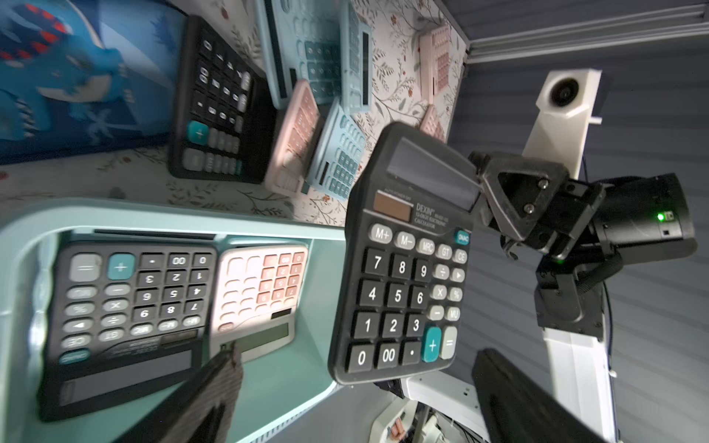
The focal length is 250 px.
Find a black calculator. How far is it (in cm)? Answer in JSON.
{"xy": [414, 194], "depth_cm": 15.8}
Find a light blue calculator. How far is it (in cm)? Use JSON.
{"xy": [341, 145], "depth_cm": 38.2}
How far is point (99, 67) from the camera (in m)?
0.18
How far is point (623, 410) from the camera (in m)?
0.54
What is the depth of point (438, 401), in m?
0.46
